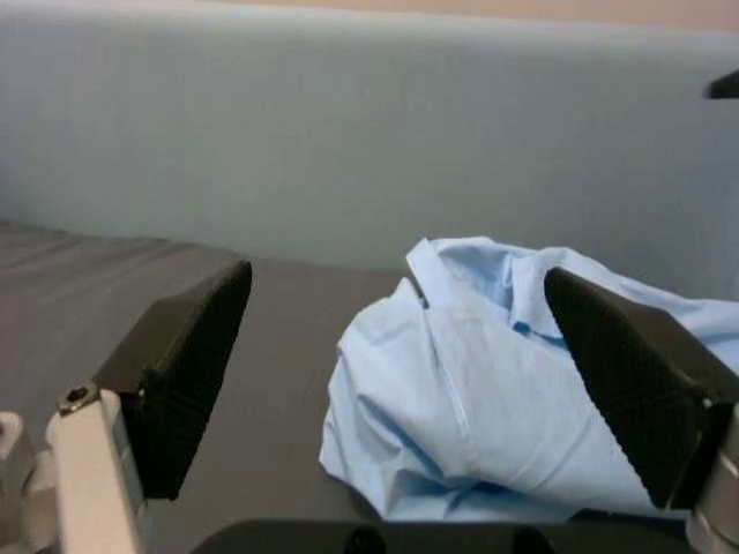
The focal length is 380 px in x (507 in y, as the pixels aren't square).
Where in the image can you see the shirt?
[497,394]

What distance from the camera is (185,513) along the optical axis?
12.64 inches

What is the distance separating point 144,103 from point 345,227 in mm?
446

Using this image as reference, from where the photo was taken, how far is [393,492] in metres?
0.29

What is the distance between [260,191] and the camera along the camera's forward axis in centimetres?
79.5

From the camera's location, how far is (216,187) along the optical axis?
31.43 inches

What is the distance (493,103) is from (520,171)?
11.0 centimetres

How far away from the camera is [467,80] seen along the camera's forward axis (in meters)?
0.69

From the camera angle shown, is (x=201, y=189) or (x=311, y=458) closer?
(x=311, y=458)

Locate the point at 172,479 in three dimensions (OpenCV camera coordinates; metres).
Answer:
(-0.043, 0.034, 0.084)

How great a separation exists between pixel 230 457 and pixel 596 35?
0.76 metres

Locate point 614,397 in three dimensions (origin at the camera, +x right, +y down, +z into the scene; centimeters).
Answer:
(6.6, 2.3, 9.8)

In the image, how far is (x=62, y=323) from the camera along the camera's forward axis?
516 millimetres

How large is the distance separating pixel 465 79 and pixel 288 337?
473 millimetres

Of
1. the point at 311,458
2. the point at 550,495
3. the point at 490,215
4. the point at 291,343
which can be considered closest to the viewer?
the point at 550,495

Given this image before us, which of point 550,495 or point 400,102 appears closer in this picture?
point 550,495

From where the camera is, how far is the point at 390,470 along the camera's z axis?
11.30 inches

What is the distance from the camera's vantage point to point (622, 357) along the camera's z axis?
0.311ft
